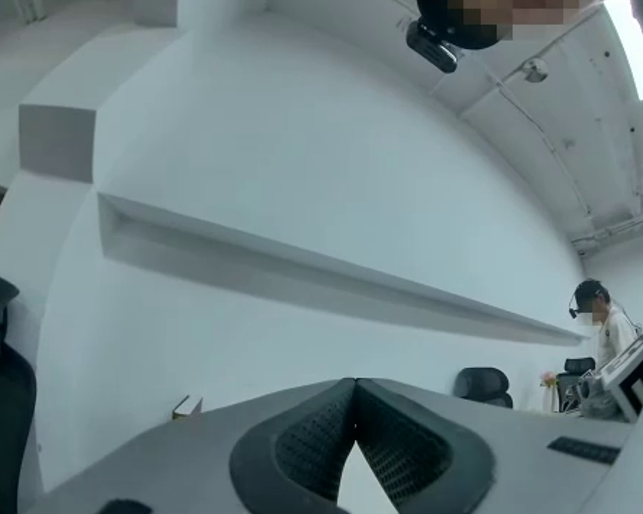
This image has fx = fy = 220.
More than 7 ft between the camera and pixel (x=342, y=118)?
No.
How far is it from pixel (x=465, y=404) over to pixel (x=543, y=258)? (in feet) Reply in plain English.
roughly 8.0 ft
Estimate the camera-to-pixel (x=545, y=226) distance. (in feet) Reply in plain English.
Approximately 5.6 ft.
